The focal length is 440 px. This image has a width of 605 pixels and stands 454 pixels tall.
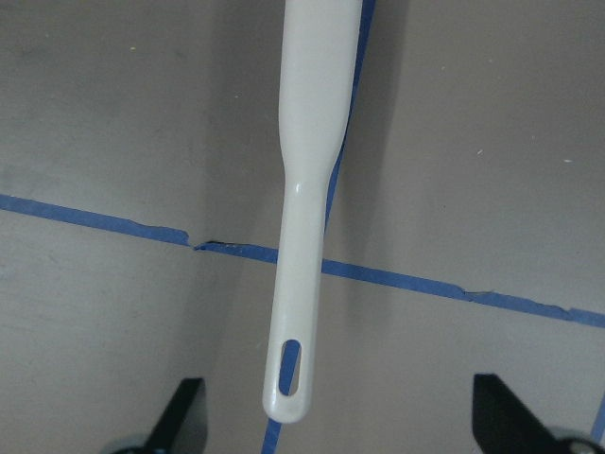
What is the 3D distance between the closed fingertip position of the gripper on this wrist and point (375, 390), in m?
0.17

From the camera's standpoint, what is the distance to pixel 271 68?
0.893ft

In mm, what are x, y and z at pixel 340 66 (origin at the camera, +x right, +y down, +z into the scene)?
(17, -80, 223)

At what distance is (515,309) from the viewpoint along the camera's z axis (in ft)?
1.00

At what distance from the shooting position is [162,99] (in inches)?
10.78

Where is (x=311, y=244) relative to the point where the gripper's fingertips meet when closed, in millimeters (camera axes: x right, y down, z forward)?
(-9, -49, 66)

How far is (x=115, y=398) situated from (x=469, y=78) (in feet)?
1.06

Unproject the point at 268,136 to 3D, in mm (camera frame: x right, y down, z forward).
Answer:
(-25, -56, 279)

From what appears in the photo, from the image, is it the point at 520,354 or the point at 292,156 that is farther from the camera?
the point at 520,354

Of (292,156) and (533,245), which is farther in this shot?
(533,245)

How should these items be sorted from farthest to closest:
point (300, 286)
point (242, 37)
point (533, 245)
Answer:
point (533, 245) > point (242, 37) > point (300, 286)

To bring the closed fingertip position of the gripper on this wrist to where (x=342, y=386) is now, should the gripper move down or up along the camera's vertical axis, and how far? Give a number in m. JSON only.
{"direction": "down", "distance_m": 0.056}

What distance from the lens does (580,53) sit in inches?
10.84

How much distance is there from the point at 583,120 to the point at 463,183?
0.09 meters

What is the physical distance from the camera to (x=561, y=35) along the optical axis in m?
0.27

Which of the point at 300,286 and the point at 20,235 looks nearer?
the point at 300,286

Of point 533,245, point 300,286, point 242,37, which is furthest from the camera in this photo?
point 533,245

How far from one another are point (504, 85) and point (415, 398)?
0.22 metres

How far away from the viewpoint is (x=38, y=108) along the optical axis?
273 mm

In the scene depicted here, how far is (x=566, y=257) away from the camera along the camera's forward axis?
29.9cm

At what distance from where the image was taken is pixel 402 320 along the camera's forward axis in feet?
0.99

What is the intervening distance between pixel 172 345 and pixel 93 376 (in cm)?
6.1

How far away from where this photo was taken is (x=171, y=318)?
299mm

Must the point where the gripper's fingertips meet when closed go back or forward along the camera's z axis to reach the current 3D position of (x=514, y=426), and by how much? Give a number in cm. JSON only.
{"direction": "back", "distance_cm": 4.4}

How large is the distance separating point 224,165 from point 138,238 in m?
0.08

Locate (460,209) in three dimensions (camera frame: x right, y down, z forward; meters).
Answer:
(0.102, -0.010, 0.291)

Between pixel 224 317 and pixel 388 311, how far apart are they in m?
0.11
